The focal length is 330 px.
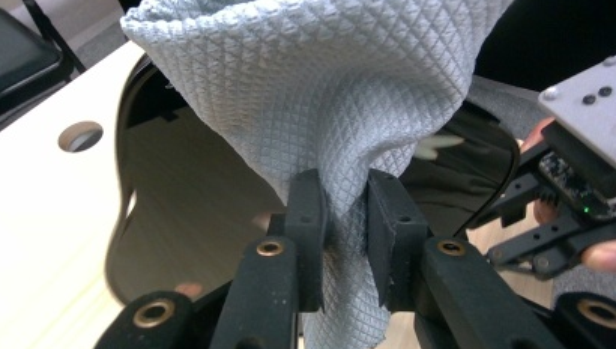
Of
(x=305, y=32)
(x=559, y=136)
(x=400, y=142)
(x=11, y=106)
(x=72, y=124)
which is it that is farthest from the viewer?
(x=11, y=106)

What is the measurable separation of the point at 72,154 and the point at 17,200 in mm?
69

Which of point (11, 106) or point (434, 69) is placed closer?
point (434, 69)

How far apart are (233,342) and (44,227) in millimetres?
373

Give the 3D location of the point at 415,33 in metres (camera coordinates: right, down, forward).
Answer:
(0.024, -0.031, 0.072)

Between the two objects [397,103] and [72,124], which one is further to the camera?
[72,124]

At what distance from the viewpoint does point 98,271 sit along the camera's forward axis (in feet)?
0.985

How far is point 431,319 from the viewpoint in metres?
0.067

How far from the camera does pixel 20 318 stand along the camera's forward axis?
27.9 centimetres

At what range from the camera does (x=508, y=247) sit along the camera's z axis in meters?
0.190

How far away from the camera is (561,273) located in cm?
18.1

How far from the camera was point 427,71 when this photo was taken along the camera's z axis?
80 millimetres

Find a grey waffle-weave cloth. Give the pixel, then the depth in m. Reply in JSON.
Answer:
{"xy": [331, 92], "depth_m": 0.085}

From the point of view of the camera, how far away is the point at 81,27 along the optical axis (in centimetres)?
149.8

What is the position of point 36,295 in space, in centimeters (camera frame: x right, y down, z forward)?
(-24.0, 10.7, 28.8)

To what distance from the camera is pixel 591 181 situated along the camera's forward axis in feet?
0.574

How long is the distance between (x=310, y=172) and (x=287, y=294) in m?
0.044

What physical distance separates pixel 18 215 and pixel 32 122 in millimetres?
130
